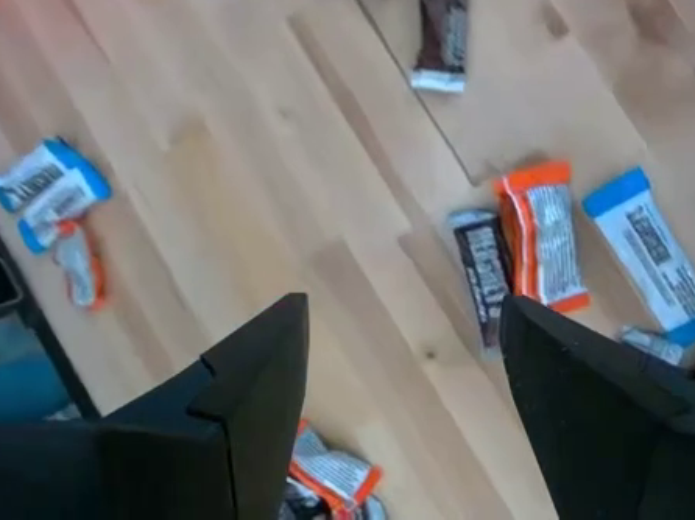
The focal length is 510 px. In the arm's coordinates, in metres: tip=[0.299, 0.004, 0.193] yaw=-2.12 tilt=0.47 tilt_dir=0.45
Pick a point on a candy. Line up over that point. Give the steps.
Candy: at (544, 248)
Spot straight below the gripper: (521, 237)
Gap right in the picture ≈ 0.012 m
Gap up in the picture ≈ -0.006 m
Picture right, in the arm's axes = (cos(yaw), sin(yaw)) = (cos(-2.12), sin(-2.12)) = (-0.522, -0.853)
Picture up, in the arm's axes = (-sin(yaw), cos(yaw)) = (0.853, -0.522)
Move = gap right × picture right + gap up × picture up = 0.012 × (-0.522, -0.853) + (-0.006) × (0.853, -0.522) = (-0.011, -0.007) m
Target = tip + move = (0.299, 0.004) + (-0.011, -0.007) = (0.288, -0.003) m
Distance to move = √((-0.011)² + (-0.007)²) = 0.013 m
Lined up already (within 0.02 m)? 0.013 < 0.02, so yes
